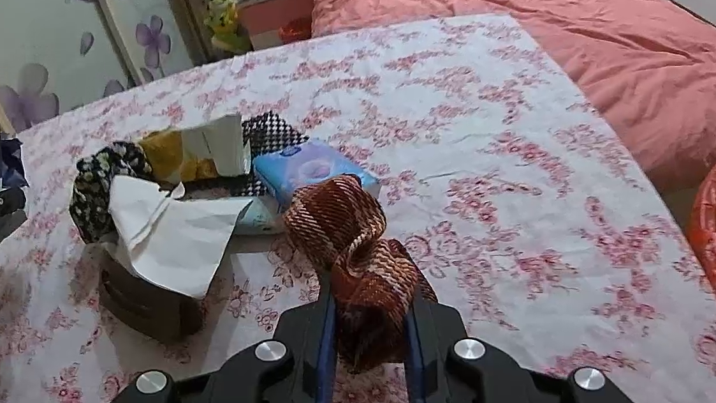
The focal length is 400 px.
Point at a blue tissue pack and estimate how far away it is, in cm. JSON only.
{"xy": [306, 164], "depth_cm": 24.8}
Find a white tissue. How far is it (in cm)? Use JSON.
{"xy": [175, 242], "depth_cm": 17.7}
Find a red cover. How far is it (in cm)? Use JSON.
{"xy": [681, 92], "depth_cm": 67.7}
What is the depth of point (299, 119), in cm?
33.9
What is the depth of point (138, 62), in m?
1.567
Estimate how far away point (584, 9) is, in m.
1.106
